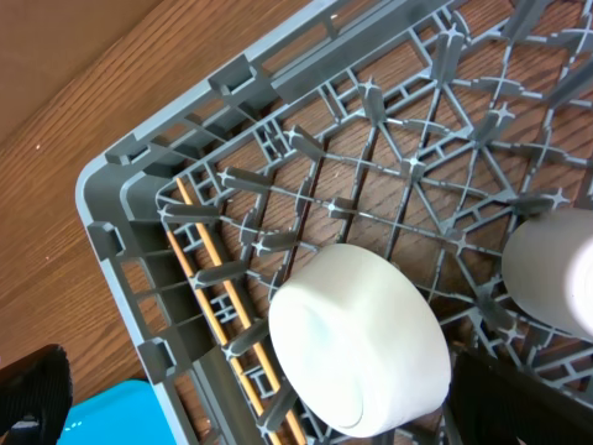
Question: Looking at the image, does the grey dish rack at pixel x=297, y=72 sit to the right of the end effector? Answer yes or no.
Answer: Yes.

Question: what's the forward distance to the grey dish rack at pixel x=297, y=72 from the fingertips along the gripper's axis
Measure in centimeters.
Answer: About 23.2 centimeters along the axis.

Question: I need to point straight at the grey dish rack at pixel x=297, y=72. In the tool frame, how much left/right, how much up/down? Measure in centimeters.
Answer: It's 2.5 centimeters to the right and 4.9 centimeters up.

